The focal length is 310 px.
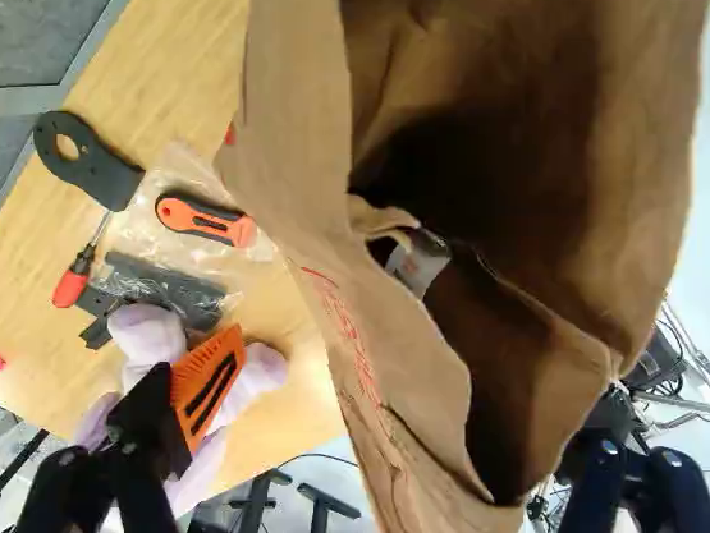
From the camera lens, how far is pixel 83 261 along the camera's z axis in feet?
1.274

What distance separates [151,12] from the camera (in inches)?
10.67

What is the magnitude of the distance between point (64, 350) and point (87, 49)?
1.424 feet

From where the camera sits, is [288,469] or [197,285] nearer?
[197,285]

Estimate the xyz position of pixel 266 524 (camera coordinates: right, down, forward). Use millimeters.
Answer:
(-687, 2022, 2369)

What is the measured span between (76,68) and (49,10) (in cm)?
8.9

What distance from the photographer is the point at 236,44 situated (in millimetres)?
283

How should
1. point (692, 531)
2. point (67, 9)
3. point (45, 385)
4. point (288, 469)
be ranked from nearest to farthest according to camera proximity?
1. point (692, 531)
2. point (67, 9)
3. point (45, 385)
4. point (288, 469)

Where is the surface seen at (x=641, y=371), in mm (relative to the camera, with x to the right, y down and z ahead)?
(715, 262, 720)

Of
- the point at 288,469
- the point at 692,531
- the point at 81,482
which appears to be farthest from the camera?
the point at 288,469

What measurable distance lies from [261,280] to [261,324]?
7.7 cm

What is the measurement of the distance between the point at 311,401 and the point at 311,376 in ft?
0.214

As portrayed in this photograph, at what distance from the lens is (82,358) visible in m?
0.495

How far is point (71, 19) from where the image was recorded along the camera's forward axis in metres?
0.282

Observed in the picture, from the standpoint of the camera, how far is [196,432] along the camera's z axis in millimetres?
131

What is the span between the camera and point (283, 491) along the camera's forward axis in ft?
7.050

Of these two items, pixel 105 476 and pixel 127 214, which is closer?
pixel 105 476

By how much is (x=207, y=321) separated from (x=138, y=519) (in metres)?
0.384

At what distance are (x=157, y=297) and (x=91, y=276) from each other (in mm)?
86

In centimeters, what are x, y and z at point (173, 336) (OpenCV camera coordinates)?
(-23.9, 9.3, 41.1)

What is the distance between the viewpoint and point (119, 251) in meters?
0.391

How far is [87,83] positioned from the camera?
30.0 cm

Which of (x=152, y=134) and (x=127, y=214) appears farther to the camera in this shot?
(x=127, y=214)
